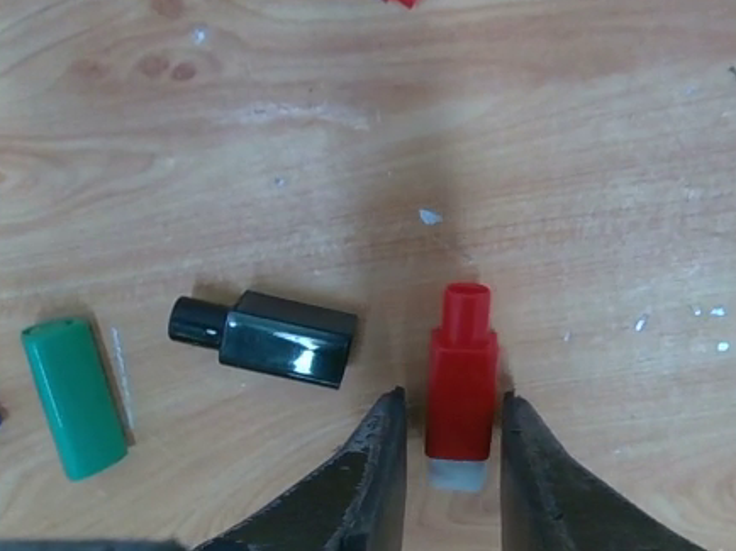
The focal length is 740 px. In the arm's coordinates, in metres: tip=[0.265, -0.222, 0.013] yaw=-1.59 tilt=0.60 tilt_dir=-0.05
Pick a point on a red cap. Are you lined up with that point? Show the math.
Red cap: at (462, 341)
Where the gripper would land if lowered straight down: (455, 413)
Offset right in the picture ≈ 0.002 m
Offset up in the picture ≈ 0.017 m
Picture right, in the arm's axes = (cos(yaw), sin(yaw)) = (cos(-1.59), sin(-1.59)) = (-0.019, -1.000)
Picture up, in the arm's axes = (-sin(yaw), cos(yaw)) = (1.000, -0.019)
Move = offset right * picture right + offset up * picture up = 0.002 * (-0.019, -1.000) + 0.017 * (1.000, -0.019) = (0.017, -0.002) m
New position = tip + move = (0.265, -0.222) + (0.017, -0.002) = (0.282, -0.224) m
Length of the move = sqrt(0.017^2 + (-0.002)^2) = 0.017 m
Lined up (within 0.02 m)? 0.017 < 0.02, so yes
